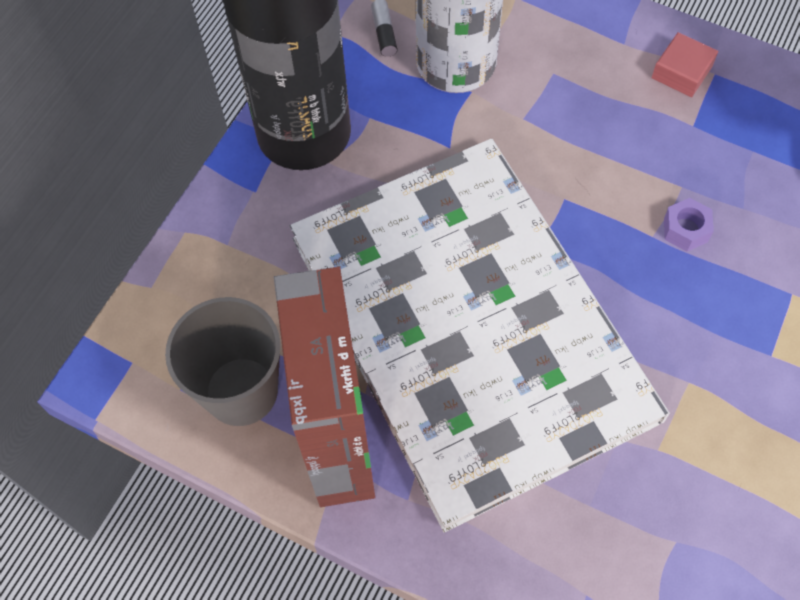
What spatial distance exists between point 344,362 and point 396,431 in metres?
0.152

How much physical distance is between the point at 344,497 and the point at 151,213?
791 mm

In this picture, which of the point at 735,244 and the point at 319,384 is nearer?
the point at 319,384

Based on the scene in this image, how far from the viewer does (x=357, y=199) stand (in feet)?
2.533

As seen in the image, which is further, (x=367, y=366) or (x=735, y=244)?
(x=735, y=244)

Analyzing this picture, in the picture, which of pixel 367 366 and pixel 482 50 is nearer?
pixel 367 366

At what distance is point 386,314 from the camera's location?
0.730m

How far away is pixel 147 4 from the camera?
1.157m

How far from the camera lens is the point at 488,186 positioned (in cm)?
77.5

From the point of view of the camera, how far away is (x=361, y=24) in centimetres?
87.1

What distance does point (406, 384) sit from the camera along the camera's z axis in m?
0.707

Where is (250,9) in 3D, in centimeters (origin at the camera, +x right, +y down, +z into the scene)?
(-9.4, -18.2, 64.8)

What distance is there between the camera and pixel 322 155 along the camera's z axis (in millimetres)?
797

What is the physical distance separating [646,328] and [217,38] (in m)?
1.540

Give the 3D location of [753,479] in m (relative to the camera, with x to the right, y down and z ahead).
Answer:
(0.238, 0.121, 0.694)

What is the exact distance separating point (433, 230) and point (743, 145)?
10.25 inches

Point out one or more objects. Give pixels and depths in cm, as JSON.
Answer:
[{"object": "cup", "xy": [226, 359], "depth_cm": 73.0}, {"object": "battery", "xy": [384, 28], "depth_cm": 85.0}]

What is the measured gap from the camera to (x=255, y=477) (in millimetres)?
700
